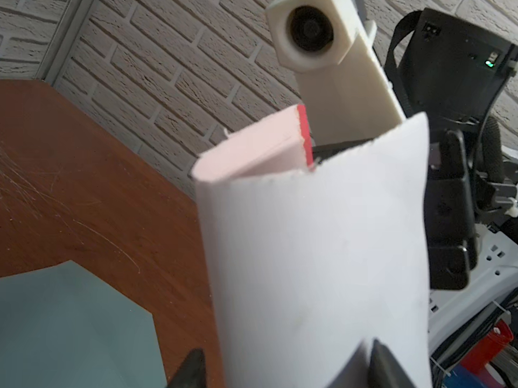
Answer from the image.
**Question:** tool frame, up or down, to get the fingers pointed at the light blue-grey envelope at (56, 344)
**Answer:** To aim directly at the light blue-grey envelope at (56, 344), the end effector must shift, in its own frame, down.

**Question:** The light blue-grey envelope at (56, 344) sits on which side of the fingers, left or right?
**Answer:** That's left.

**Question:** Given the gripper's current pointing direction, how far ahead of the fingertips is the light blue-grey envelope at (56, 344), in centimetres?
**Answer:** The light blue-grey envelope at (56, 344) is 18.6 centimetres ahead.

